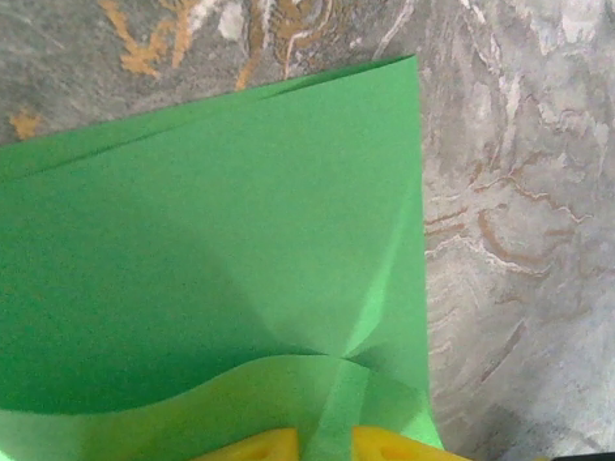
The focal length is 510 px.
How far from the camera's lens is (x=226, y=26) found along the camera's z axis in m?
0.07

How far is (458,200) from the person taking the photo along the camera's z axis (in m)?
0.11

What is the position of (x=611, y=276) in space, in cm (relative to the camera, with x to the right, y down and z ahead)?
(12.1, 1.8, 19.9)

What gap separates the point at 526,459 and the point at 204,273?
16.6cm

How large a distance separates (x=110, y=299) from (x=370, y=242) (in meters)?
0.05

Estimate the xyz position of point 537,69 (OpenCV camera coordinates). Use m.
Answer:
(0.055, -0.038, 0.123)

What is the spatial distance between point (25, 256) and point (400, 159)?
63mm

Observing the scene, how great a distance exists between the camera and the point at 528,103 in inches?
4.87

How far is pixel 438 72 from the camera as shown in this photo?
97mm

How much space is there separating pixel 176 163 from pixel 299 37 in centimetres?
2.6

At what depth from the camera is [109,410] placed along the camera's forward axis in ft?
0.21

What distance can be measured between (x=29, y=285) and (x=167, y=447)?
3.1 centimetres

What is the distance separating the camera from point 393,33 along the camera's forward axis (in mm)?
87

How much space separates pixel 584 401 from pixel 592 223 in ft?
0.30

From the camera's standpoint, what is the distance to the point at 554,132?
0.448ft

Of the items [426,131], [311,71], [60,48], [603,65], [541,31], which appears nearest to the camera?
[60,48]

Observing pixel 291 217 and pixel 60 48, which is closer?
pixel 60 48

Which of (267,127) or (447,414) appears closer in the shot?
(267,127)

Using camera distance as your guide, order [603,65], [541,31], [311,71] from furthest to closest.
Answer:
[603,65] > [541,31] > [311,71]

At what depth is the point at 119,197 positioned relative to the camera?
6.1 centimetres

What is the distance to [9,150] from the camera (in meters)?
0.05

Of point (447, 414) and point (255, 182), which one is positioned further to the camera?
point (447, 414)

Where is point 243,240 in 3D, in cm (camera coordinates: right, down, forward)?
(-0.9, 0.2, 7.4)
